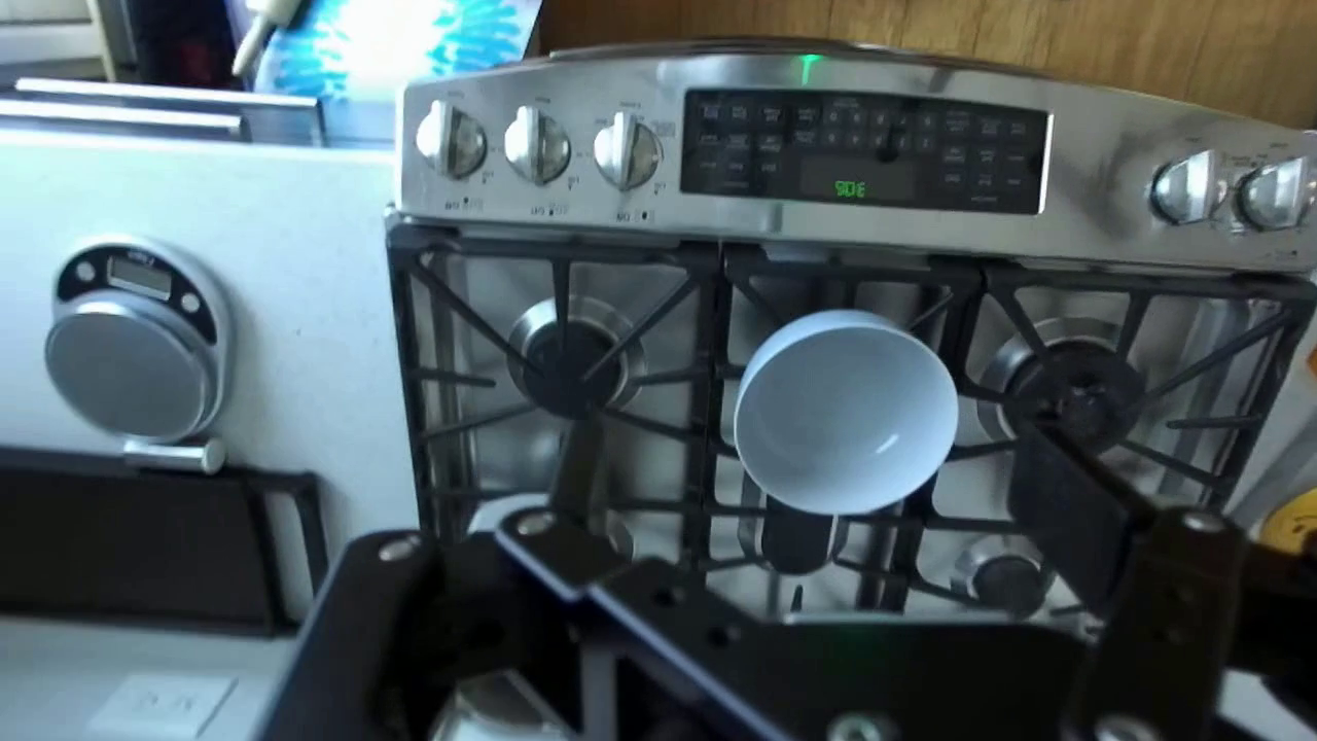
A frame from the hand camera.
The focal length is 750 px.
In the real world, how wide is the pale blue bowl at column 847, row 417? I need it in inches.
6.7
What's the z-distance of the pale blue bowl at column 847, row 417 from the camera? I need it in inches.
23.9
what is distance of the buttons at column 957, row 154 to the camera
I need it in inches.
22.8
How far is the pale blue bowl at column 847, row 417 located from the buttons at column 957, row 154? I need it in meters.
0.219
